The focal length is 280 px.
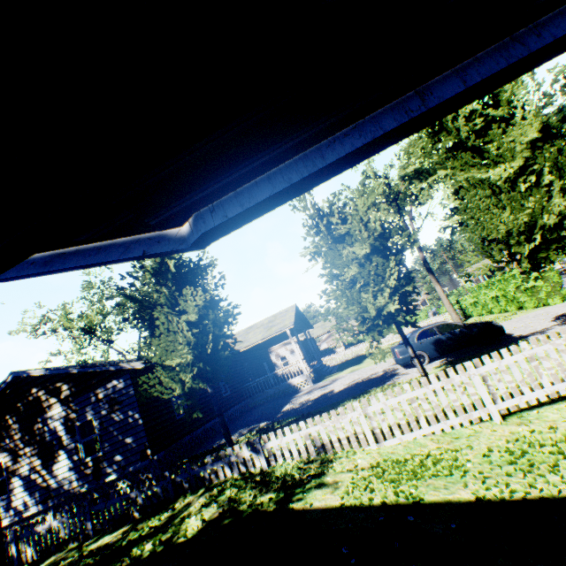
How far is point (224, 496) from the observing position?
6520 millimetres

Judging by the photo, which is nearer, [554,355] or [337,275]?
[554,355]

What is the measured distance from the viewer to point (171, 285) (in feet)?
31.9

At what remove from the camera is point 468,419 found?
6.28 meters

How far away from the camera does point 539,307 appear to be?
18766 mm

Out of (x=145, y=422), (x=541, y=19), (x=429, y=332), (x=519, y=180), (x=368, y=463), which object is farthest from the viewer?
(x=429, y=332)

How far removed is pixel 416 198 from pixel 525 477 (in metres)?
35.6

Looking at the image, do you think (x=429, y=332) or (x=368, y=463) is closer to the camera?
(x=368, y=463)

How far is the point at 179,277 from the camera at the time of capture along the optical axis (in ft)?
34.7

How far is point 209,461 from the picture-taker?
294 inches

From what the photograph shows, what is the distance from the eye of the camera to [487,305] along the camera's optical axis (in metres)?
25.5

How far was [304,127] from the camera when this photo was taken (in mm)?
1356

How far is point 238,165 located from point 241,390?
837 inches

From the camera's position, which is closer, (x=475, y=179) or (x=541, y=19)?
(x=541, y=19)

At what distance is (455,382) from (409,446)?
1792 mm

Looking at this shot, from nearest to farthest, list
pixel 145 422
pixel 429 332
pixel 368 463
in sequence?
1. pixel 368 463
2. pixel 145 422
3. pixel 429 332

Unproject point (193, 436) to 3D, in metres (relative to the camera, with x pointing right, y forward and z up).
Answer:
(-4.36, 13.73, -7.45)

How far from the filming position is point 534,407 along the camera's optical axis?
6.26 metres

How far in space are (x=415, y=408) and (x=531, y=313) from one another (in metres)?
16.4

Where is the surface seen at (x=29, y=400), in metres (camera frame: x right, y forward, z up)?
(-11.40, 12.73, -5.27)

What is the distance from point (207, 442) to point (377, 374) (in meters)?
9.09

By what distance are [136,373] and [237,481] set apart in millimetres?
7410

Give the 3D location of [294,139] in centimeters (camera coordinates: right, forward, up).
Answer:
(5, 140, 71)
